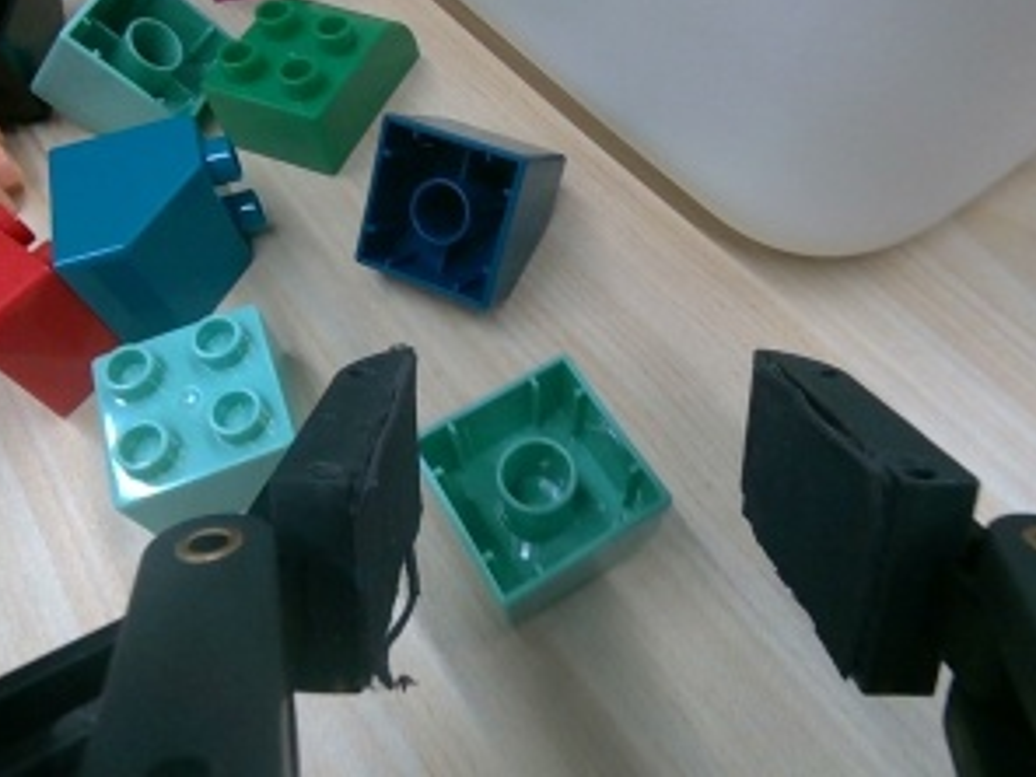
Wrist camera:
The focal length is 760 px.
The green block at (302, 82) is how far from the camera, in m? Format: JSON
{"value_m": 0.167}
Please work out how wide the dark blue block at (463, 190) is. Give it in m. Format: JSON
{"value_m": 0.036}
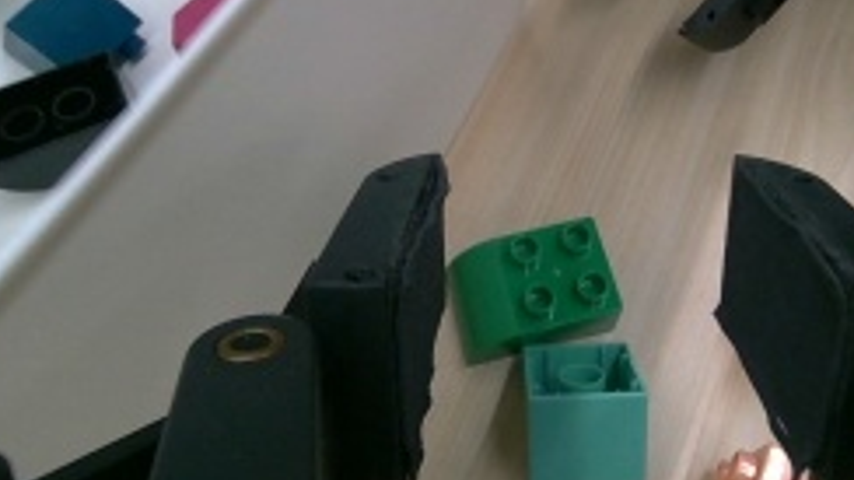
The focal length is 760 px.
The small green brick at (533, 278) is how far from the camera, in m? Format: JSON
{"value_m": 0.225}
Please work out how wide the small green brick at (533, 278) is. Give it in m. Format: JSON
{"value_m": 0.033}
